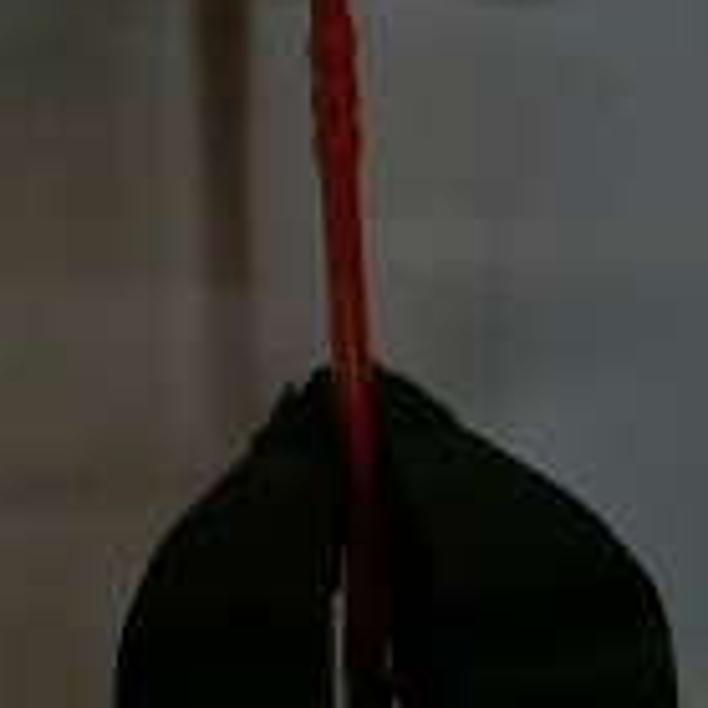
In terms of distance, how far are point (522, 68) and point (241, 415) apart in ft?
0.28

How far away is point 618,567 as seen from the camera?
3.09 inches

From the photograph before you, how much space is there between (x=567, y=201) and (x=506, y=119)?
0.063 feet

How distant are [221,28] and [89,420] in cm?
7.5

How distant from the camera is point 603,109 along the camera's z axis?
176 mm

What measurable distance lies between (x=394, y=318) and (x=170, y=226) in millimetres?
54

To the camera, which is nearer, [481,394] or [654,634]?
[654,634]

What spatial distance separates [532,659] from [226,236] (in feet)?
0.40

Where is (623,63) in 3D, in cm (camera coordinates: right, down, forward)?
(5.9, -4.8, 17.5)

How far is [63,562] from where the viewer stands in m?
0.19

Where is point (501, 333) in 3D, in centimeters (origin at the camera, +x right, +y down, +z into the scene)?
(3.3, -0.4, 18.3)

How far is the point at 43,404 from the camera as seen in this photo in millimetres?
186

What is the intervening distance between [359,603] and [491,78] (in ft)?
0.35

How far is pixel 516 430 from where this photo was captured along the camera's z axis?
186 millimetres

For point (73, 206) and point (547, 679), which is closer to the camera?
point (547, 679)

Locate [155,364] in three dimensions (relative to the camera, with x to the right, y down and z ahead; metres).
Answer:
(-0.046, 0.002, 0.184)

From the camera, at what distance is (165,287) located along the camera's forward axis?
0.18 m

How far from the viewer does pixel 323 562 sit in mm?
82

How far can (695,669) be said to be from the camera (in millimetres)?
193

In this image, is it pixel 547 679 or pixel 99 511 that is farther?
pixel 99 511

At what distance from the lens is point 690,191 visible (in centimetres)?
17.8
